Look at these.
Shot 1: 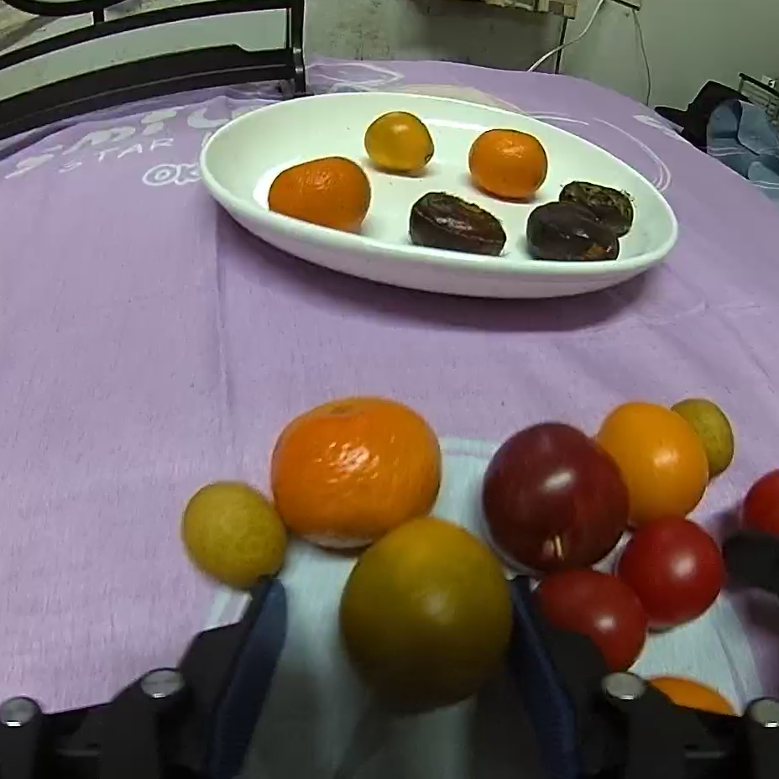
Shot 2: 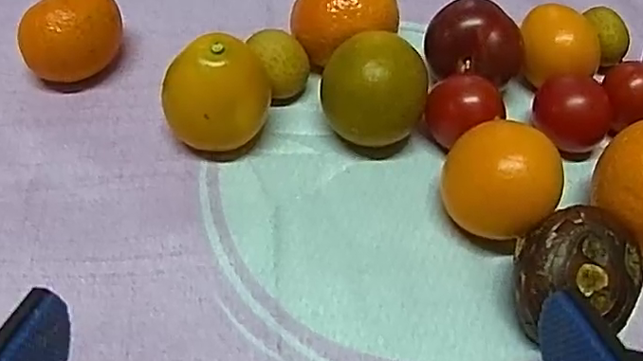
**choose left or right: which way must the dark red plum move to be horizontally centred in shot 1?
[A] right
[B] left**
[B]

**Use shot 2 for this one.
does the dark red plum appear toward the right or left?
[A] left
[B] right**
[B]

